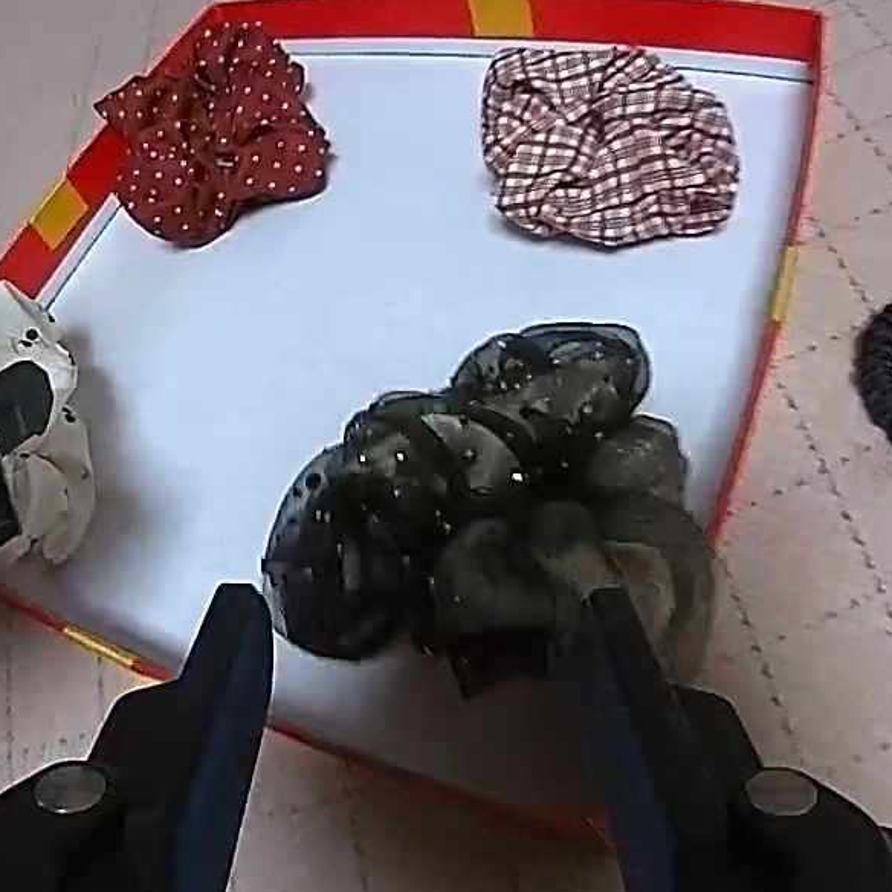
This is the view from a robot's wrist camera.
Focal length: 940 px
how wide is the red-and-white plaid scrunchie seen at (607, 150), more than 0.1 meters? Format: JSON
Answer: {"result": false}
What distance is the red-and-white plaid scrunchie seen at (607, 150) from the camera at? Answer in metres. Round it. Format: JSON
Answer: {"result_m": 0.26}
